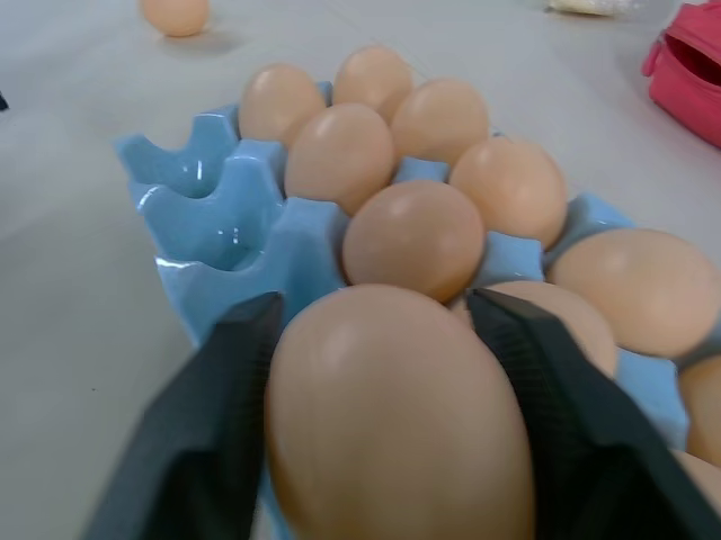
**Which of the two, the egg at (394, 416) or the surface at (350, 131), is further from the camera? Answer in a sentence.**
Checking the egg at (394, 416) against the surface at (350, 131), the farther from the camera turns out to be the surface at (350, 131).

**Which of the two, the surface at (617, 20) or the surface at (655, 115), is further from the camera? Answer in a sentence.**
Checking the surface at (617, 20) against the surface at (655, 115), the farther from the camera turns out to be the surface at (617, 20).

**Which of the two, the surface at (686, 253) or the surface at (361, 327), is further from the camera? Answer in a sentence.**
Checking the surface at (686, 253) against the surface at (361, 327), the farther from the camera turns out to be the surface at (686, 253).

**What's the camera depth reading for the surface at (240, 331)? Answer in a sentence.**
In this image, the depth of the surface at (240, 331) is roughly 7.5 cm.

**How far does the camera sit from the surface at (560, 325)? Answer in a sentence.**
The distance from the camera to the surface at (560, 325) is 7.3 cm.

